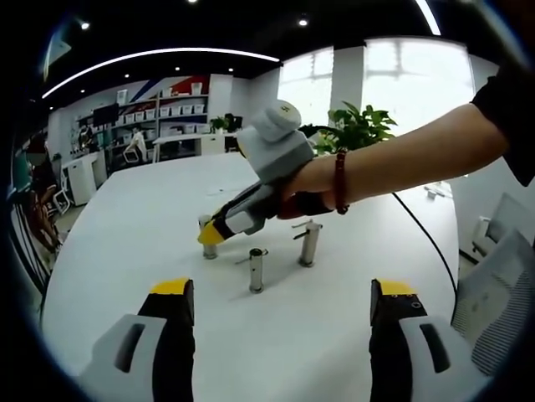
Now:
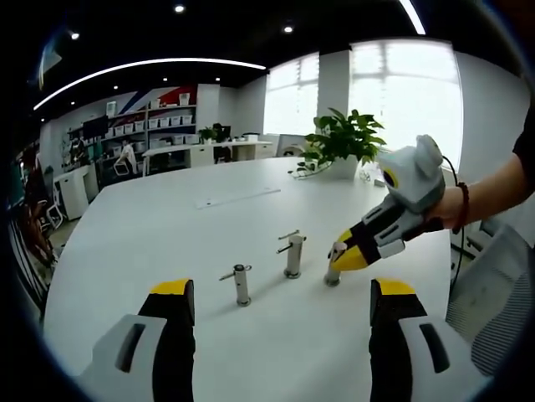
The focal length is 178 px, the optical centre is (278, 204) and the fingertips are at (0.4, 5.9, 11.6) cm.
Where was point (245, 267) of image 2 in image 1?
[262, 251]
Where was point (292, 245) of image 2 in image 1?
[308, 232]
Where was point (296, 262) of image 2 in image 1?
[311, 251]
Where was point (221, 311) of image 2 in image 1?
[234, 297]
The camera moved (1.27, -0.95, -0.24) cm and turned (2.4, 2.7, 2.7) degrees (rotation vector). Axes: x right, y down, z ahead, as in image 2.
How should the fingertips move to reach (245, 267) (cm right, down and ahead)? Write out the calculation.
Match in image 1: (262, 251)
Lens distortion: too large to triangulate
Estimated depth ≈ 18.1 cm
Right of the camera ≈ -3.6 cm
Down from the camera ≈ 6.8 cm
From the fingertips = (right, down, depth) - fingertips = (-3.6, 6.8, 18.1) - (0.4, 5.9, 11.6) = (-4.0, 0.9, 6.5) cm
Between the fingers? no
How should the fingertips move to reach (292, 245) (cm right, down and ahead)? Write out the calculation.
Match in image 1: (308, 232)
Lens distortion: small
Without the rotation = (308, 232) rotated by (-2.4, -2.7, -2.7) degrees = (301, 238)
Parallax in x = 301 - 292 = 9 px, too small to triangulate
Estimated depth ≈ 22.6 cm
Right of the camera ≈ 1.8 cm
Down from the camera ≈ 5.4 cm
From the fingertips = (right, down, depth) - fingertips = (1.8, 5.4, 22.6) - (0.4, 5.9, 11.6) = (1.4, -0.5, 11.0) cm
Between the fingers? no
